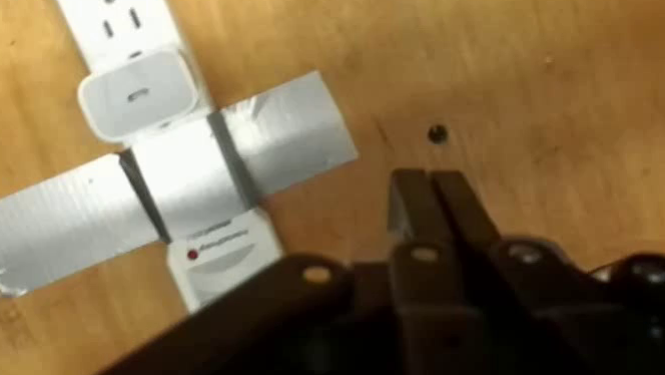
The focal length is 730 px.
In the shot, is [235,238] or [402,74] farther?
[402,74]

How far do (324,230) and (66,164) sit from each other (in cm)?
12.9

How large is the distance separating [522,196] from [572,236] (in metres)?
0.033

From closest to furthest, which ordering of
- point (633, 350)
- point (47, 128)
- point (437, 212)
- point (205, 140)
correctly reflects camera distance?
point (633, 350) < point (437, 212) < point (205, 140) < point (47, 128)

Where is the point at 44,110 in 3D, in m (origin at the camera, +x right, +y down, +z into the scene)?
(-0.137, -0.037, 0.346)

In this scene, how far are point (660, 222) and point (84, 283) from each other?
0.951 feet

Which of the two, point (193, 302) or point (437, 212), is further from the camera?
point (193, 302)

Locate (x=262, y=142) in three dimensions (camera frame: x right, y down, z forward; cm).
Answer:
(-3.4, -2.2, 35.6)

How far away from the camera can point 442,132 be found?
1.190ft

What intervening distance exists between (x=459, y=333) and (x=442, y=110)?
269mm

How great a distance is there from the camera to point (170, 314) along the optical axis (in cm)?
36.3

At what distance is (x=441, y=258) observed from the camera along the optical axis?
0.427ft

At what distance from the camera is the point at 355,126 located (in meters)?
0.359

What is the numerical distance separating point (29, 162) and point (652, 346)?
313mm

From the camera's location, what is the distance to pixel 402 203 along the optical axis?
0.155m

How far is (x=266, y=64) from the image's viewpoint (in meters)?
0.352

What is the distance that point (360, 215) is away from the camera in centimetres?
36.4

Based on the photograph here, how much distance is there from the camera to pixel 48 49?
34.3 centimetres

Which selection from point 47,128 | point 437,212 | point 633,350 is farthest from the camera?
point 47,128

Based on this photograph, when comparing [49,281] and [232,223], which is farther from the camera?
[49,281]

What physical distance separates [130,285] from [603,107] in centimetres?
24.9

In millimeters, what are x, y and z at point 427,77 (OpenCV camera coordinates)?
(46, -53, 359)

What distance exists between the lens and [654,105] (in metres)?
0.370
